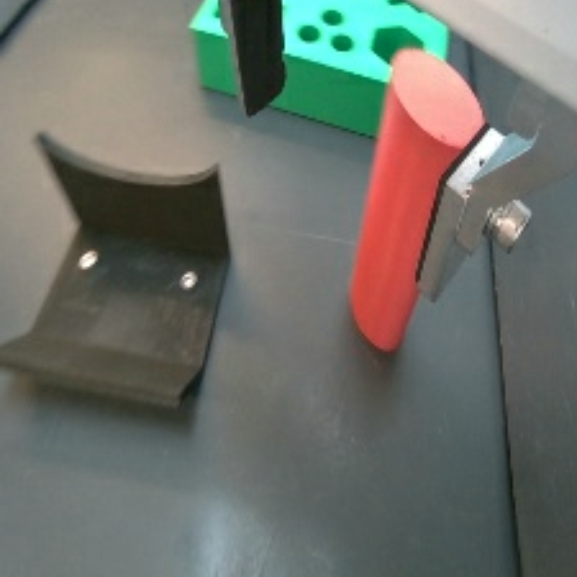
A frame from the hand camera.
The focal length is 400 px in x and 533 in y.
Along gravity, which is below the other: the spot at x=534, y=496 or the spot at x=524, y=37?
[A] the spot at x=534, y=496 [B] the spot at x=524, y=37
A

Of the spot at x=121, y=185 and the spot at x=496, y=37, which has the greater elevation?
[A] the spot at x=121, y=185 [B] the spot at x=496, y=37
B

